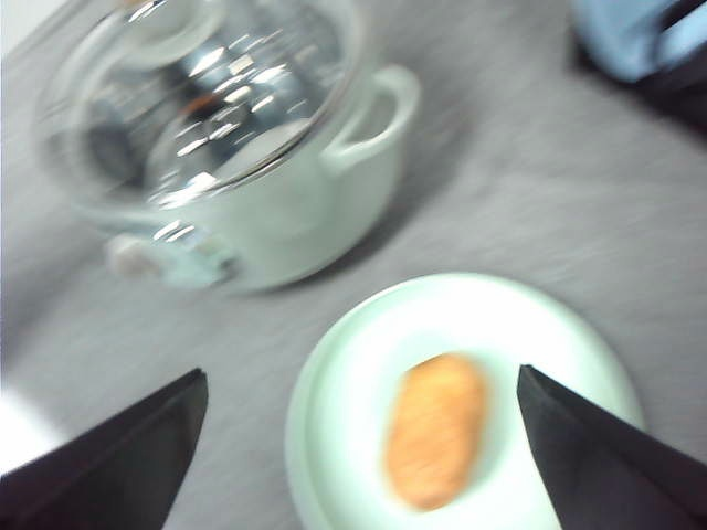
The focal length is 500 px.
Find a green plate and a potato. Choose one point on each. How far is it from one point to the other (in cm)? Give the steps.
Green plate: at (365, 332), depth ≈ 35.4 cm
Potato: at (436, 432), depth ≈ 27.2 cm
Offset in the image plane ≈ 5.7 cm
Depth offset = 35.4 - 27.2 = 8.2 cm
Distance = √(offset in the image plane² + depth offset²) = √(5.7² + 8.2²) = 10.0 cm
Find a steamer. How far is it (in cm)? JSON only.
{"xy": [288, 211], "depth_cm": 31.7}
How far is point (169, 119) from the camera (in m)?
0.442
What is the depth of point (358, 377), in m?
0.348
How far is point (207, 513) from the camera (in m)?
0.337
